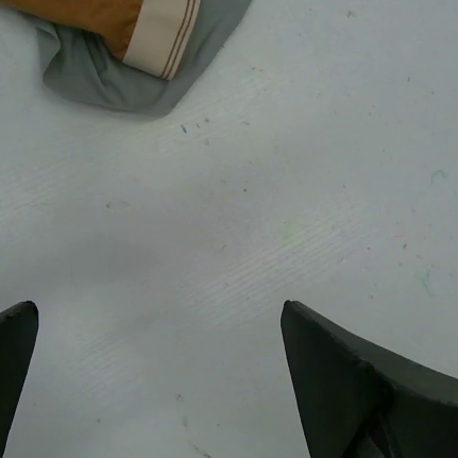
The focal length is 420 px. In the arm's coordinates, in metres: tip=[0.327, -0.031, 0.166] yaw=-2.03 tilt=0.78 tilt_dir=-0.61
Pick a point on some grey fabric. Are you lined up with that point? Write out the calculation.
Grey fabric: pixel (81, 69)
Where the gripper would land, going straight down: (137, 254)
Gap right in the image ≈ -0.038 m
Gap up in the image ≈ 0.126 m
Image right, in the arm's axes = (cos(yaw), sin(yaw)) = (cos(-2.03), sin(-2.03)) = (-0.443, -0.896)
Image up, in the arm's axes = (-sin(yaw), cos(yaw)) = (0.896, -0.443)
Move = gap right * image right + gap up * image up = -0.038 * (-0.443, -0.896) + 0.126 * (0.896, -0.443) = (0.130, -0.022) m
New position = tip + move = (0.327, -0.031) + (0.130, -0.022) = (0.457, -0.053) m
Distance to move = sqrt(0.130^2 + (-0.022)^2) = 0.132 m
Lined up (within 0.02 m)? 0.132 >= 0.02, so no
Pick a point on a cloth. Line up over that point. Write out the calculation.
Cloth: pixel (141, 16)
Where the gripper would land, going straight down: (137, 254)
Gap right in the image ≈ 0.001 m
Gap up in the image ≈ 0.153 m
Image right, in the arm's axes = (cos(yaw), sin(yaw)) = (cos(-2.03), sin(-2.03)) = (-0.443, -0.896)
Image up, in the arm's axes = (-sin(yaw), cos(yaw)) = (0.896, -0.443)
Move = gap right * image right + gap up * image up = 0.001 * (-0.443, -0.896) + 0.153 * (0.896, -0.443) = (0.137, -0.069) m
New position = tip + move = (0.327, -0.031) + (0.137, -0.069) = (0.464, -0.100) m
Distance to move = sqrt(0.137^2 + (-0.069)^2) = 0.153 m
Already lined up (within 0.02 m)? 0.153 >= 0.02, so no
